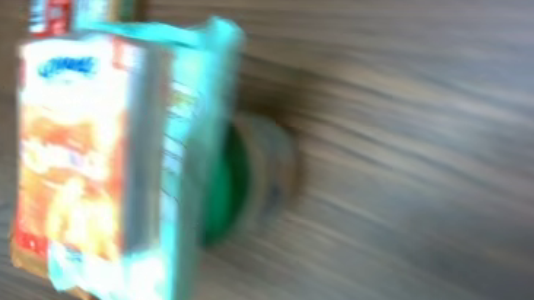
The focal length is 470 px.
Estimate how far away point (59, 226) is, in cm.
17.3
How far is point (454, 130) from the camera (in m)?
0.21
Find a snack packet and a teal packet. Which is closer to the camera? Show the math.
Snack packet: at (126, 83), depth ~ 14.9 cm
Teal packet: at (152, 291), depth ~ 18.7 cm
Compare the depths: 14.9 < 18.7
Closer to the camera: snack packet
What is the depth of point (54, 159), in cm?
16.7
